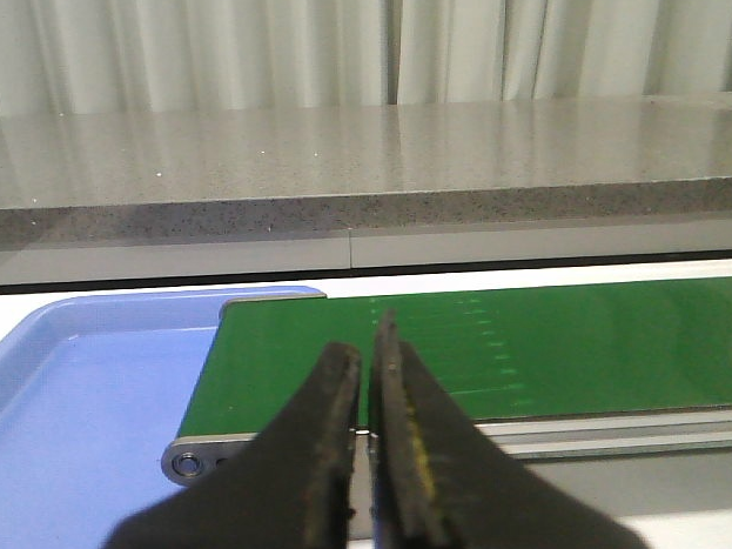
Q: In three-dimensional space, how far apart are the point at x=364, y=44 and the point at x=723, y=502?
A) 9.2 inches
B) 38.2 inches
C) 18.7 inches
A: B
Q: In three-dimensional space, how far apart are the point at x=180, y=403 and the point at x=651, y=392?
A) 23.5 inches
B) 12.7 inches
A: B
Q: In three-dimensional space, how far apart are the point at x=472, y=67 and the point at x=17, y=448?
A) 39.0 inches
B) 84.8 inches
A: A
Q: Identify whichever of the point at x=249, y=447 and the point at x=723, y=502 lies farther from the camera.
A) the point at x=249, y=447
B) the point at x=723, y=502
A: B
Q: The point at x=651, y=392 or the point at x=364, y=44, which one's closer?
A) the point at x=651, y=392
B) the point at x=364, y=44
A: A
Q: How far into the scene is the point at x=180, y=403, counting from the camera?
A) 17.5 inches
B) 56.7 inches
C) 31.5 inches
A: A
